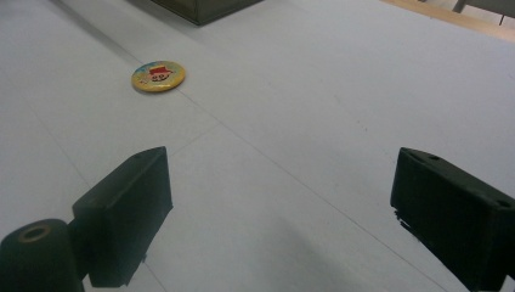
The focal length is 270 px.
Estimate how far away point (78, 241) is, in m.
0.06
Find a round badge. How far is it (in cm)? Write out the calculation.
Location: (159, 76)
Opposite edges: (131, 80), (185, 72)
Span in the image = √((185 − 131)² + (80 − 72)²) = 55 px
Real span ≈ 4.5 cm
Distance from the camera = focal length × real span / span in the image = 270 × 4.5 / 55 = 22.1 cm
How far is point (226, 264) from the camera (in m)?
0.13
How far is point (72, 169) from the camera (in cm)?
16.8
